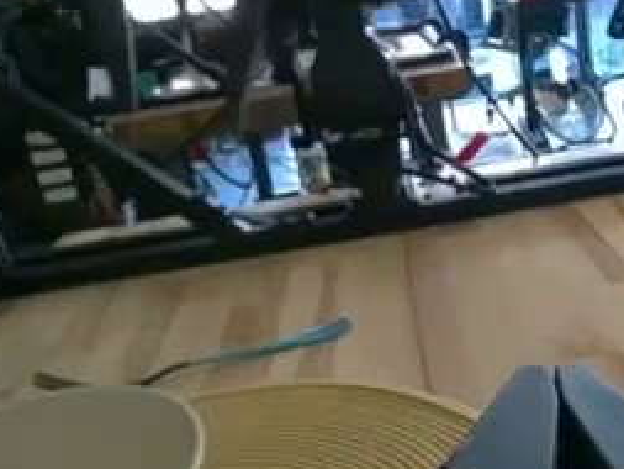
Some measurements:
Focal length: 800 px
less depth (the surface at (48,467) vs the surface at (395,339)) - the surface at (48,467)
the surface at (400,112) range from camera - 721 millimeters
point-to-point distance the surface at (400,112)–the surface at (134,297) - 279 millimeters
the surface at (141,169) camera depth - 755 millimeters
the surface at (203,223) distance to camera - 771 millimeters
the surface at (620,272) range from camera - 563 millimeters
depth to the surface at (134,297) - 730 millimeters
